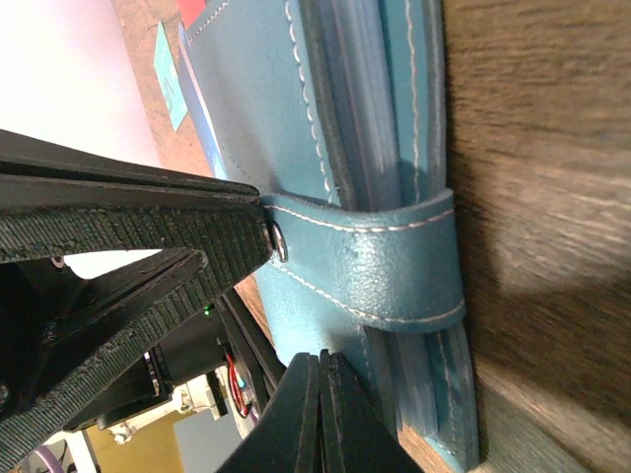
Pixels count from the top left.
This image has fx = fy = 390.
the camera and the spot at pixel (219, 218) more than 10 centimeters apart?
no

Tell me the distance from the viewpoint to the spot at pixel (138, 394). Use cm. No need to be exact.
32 centimeters

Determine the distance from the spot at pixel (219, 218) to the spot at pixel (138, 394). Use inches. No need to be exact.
12 inches

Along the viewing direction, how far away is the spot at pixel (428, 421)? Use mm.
79 millimeters

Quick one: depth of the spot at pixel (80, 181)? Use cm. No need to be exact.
8 centimeters

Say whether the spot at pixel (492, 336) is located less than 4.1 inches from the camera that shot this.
yes

